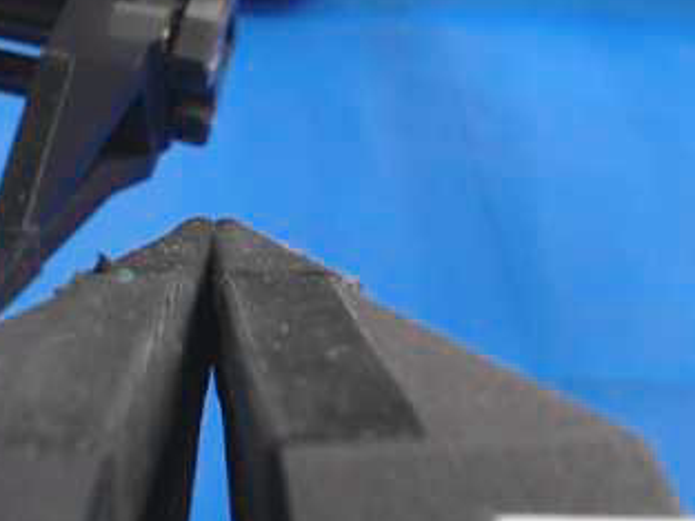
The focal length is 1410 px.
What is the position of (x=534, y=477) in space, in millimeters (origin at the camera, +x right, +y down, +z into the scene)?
(8, 9, 62)

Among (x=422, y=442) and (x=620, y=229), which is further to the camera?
(x=620, y=229)

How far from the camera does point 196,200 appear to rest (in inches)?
23.17

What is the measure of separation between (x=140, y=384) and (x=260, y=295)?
22 millimetres

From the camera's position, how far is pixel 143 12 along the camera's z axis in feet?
1.049

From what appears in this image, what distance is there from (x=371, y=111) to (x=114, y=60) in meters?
0.347

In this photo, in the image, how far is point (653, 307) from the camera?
1.865 ft

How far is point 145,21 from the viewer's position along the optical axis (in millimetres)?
319

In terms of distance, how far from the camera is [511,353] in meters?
0.538

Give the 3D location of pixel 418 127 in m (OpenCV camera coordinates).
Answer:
(0.032, -0.061, 0.648)

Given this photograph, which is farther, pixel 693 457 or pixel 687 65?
pixel 687 65

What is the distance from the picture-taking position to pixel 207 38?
0.333 meters

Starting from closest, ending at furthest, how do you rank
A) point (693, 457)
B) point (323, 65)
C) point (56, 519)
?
point (56, 519)
point (693, 457)
point (323, 65)

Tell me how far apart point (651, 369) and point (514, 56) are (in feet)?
0.722

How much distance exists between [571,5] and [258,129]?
0.212m

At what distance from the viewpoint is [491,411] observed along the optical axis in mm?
72

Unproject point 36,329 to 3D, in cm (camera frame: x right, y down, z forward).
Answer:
(-1.9, 0.4, 8.7)

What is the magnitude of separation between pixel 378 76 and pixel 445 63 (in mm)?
37

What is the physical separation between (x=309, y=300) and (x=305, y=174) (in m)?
0.516

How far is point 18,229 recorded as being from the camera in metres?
0.299

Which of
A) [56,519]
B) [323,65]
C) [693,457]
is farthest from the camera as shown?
[323,65]

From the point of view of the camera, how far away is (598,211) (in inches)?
24.16
